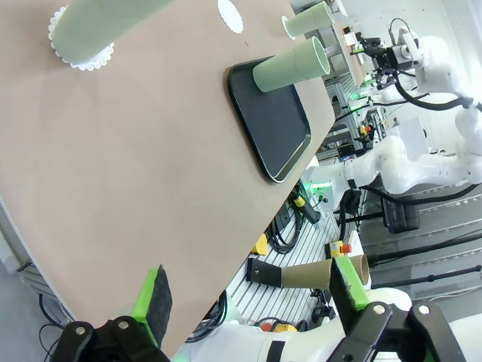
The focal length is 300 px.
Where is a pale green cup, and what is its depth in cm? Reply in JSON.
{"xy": [305, 62], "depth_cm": 58.0}
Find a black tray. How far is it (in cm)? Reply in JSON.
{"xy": [274, 119], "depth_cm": 70.6}
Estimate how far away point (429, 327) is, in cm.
7.8
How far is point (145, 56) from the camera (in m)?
0.40
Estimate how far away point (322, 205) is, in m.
1.15
